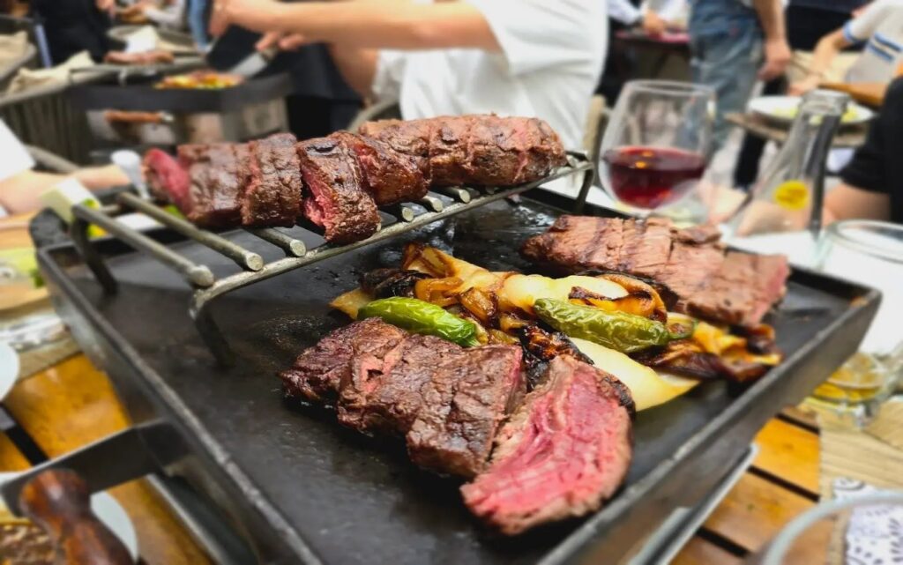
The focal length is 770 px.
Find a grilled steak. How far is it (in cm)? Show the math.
Pixel: (668, 263)
Opposite edges: (527, 239), (784, 292)
Size in pixels = sqrt((784 - 527)^2 + (292 - 239)^2) = 262 px
Physical size: about 13.7 cm
Distance from the camera = focal length * physical size / size in pixels = 770 * 13.7 / 262 = 40.3 cm
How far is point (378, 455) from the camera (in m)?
0.32
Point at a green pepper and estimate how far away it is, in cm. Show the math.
Pixel: (603, 325)
Opposite edges: (533, 308), (684, 336)
Size in pixels = sqrt((684 - 533)^2 + (336 - 308)^2) = 154 px
Physical size: about 7.1 cm
Distance from the camera = focal length * physical size / size in pixels = 770 * 7.1 / 154 = 35.5 cm
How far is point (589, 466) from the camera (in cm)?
28.5
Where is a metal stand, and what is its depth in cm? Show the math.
Pixel: (276, 238)
Opposite edges: (92, 271), (587, 191)
Size in pixels = sqrt((587 - 92)^2 + (271 - 191)^2) = 501 px
Physical size: about 23.3 cm
Distance from the camera = focal length * physical size / size in pixels = 770 * 23.3 / 501 = 35.8 cm
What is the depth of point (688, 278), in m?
0.39
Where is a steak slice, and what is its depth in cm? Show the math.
Pixel: (557, 450)
Opposite edges: (492, 524), (616, 380)
Size in pixels = sqrt((616 - 492)^2 + (524 - 380)^2) = 190 px
Physical size: about 7.3 cm
Distance from the camera = focal length * physical size / size in pixels = 770 * 7.3 / 190 = 29.6 cm
